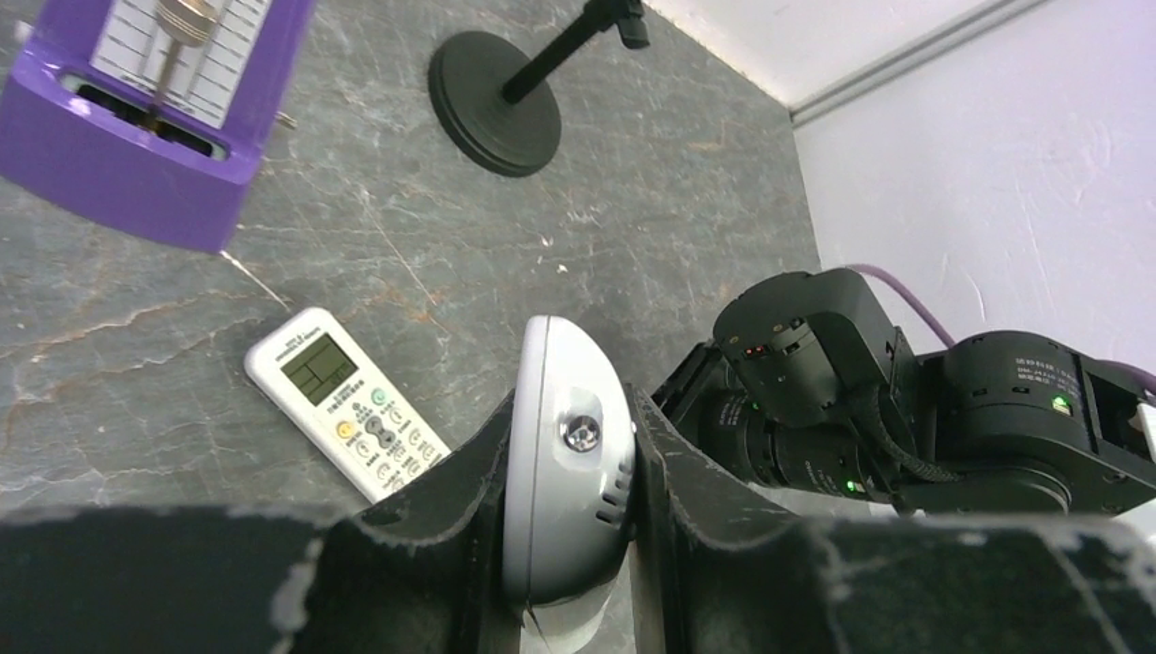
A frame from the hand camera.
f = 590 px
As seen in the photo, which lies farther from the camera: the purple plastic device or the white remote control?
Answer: white remote control
